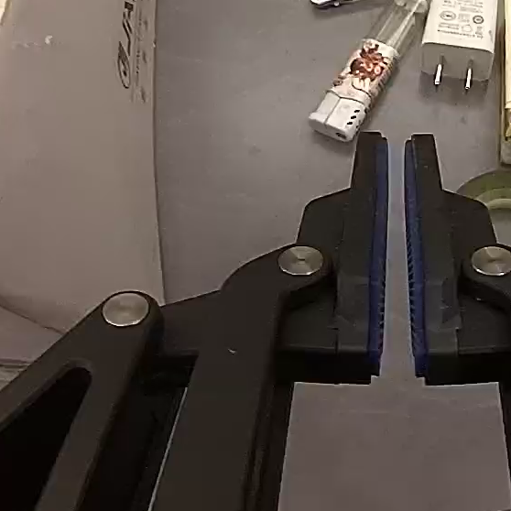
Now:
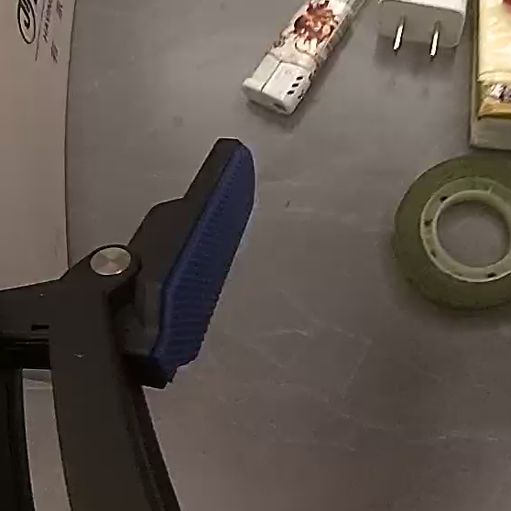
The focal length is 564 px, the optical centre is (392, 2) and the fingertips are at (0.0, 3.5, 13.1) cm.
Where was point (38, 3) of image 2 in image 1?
[130, 54]
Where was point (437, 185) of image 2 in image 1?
[473, 195]
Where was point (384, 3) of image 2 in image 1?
[425, 46]
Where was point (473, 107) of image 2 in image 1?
[502, 130]
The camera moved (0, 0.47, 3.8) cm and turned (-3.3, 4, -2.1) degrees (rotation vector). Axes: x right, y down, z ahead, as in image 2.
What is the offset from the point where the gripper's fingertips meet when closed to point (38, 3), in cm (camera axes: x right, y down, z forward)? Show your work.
Same point in image 1: (130, 54)
Lens distortion: too large to triangulate
Estimated depth ≈ 17.0 cm
Right of the camera ≈ -12.5 cm
Down from the camera ≈ 0.0 cm
From the fingertips = (right, down, depth) - fingertips = (-12.5, 0.0, 17.0) - (0.0, 3.5, 13.1) = (-12.5, -3.5, 3.9) cm
Between the fingers? no
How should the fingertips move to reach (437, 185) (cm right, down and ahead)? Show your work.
Same point in image 1: (473, 195)
Lens distortion: too large to triangulate
Estimated depth ≈ 17.0 cm
Right of the camera ≈ 1.4 cm
Down from the camera ≈ 5.7 cm
From the fingertips = (right, down, depth) - fingertips = (1.4, 5.7, 17.0) - (0.0, 3.5, 13.1) = (1.4, 2.2, 3.9) cm
Between the fingers? no
